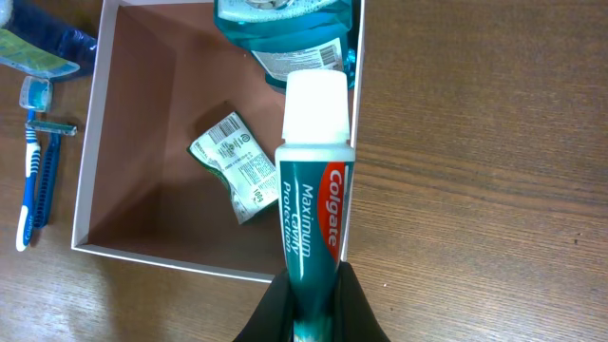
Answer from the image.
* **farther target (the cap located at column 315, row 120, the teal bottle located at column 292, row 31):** the teal bottle
